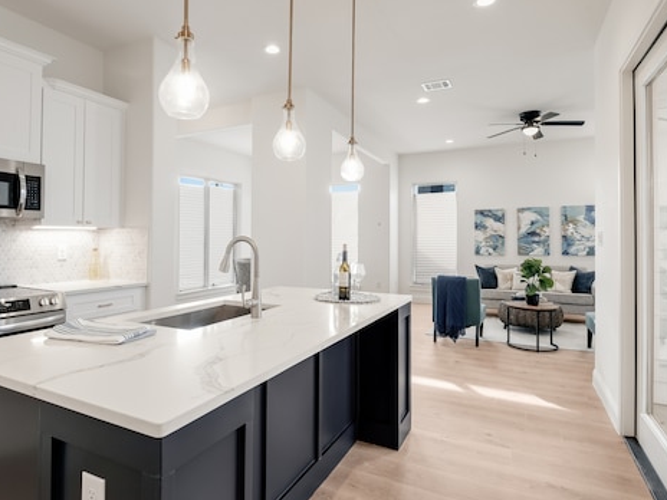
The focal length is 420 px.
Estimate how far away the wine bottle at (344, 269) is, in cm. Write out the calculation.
Edges: (344, 244), (344, 301)
True size ≈ 34.6 cm
Size in the image = 301 − 244 = 57 px
Distance = focal length × true size ÷ size in the image = 420 × 34.6 ÷ 57 = 254.9 cm
